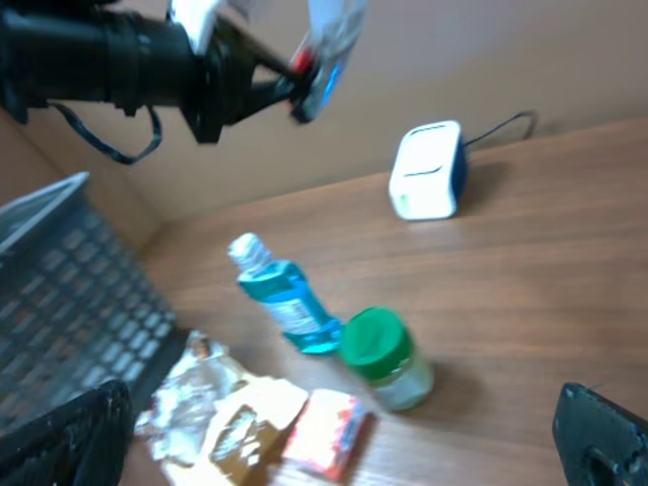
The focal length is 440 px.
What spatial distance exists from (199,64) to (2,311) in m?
0.376

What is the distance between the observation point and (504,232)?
1.743 ft

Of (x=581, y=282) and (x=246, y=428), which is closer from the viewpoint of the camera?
(x=581, y=282)

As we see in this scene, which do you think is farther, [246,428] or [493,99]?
[493,99]

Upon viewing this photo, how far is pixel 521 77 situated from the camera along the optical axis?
61.2 centimetres

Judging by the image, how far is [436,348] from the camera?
45.2 centimetres

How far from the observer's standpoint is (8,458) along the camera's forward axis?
64mm

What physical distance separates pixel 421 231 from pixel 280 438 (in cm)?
32.8

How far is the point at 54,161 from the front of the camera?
990 millimetres

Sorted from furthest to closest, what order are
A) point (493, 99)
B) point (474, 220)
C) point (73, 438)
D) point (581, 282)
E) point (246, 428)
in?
point (493, 99) → point (474, 220) → point (246, 428) → point (581, 282) → point (73, 438)

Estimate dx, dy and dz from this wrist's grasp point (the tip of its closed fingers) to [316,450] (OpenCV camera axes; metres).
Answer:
(-0.011, 0.156, 0.308)

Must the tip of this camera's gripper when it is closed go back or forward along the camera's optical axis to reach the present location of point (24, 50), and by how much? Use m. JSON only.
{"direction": "forward", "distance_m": 0.141}

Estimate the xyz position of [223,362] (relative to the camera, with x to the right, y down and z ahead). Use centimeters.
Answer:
(-13.0, 15.5, 57.5)

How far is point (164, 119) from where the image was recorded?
36.60 inches

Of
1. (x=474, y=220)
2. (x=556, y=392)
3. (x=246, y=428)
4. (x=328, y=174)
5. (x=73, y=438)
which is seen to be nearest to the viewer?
(x=73, y=438)

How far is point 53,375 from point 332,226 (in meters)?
0.438

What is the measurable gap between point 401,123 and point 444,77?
0.109 m

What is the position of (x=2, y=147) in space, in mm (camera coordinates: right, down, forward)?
(-650, -193, 908)

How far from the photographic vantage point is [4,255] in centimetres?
47.6

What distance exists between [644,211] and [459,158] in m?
0.233

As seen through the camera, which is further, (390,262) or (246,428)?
(390,262)

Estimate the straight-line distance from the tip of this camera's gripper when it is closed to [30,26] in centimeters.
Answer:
25.9

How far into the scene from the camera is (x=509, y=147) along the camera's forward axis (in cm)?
66.5

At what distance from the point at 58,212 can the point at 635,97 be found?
29.96 inches

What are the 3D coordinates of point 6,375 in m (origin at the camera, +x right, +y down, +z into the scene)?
(-0.335, 0.141, 0.475)

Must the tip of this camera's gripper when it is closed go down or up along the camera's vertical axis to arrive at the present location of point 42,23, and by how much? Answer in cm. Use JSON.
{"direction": "up", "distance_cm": 15.2}

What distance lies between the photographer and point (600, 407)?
77 mm
